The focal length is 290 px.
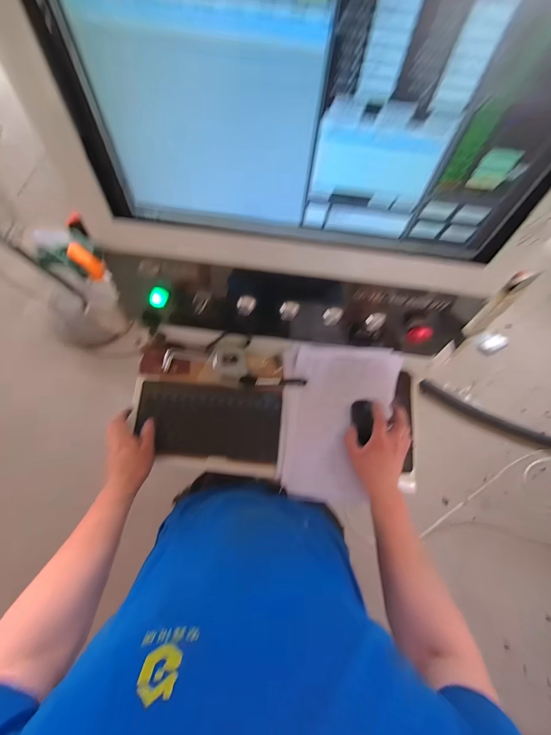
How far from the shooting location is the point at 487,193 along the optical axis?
32.9 centimetres

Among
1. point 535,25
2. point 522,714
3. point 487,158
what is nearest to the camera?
point 535,25

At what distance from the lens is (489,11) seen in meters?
0.22

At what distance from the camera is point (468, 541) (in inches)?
61.17

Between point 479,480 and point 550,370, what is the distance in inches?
26.93

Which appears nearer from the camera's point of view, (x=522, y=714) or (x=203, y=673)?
(x=203, y=673)

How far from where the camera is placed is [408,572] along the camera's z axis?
440mm

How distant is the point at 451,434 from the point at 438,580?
4.109 feet

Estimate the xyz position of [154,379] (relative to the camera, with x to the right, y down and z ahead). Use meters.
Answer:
(-0.248, 0.024, 0.594)

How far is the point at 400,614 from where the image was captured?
41.3cm

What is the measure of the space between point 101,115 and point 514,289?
0.59 m

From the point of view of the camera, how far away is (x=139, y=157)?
1.119 feet

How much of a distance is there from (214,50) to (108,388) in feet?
5.77

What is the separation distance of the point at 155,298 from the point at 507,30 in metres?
0.48

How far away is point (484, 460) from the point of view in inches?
56.49

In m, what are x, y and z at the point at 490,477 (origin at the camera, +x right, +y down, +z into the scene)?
(1.039, 0.530, 1.399)

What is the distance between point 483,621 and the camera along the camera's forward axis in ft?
4.76

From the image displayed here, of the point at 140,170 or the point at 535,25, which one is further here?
the point at 140,170

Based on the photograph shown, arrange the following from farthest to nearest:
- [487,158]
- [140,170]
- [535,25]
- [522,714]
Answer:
[522,714] > [140,170] > [487,158] > [535,25]

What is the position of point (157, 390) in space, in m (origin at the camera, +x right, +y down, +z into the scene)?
(-0.237, 0.047, 0.584)

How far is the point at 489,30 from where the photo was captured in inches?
8.88

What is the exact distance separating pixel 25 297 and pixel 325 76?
165.9 cm

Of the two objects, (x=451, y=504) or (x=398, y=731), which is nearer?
(x=398, y=731)
